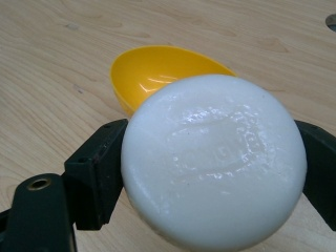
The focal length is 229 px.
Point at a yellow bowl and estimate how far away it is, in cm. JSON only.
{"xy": [163, 71], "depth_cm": 20.8}
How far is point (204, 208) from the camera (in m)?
0.067
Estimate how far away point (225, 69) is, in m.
0.181
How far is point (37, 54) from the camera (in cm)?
29.1
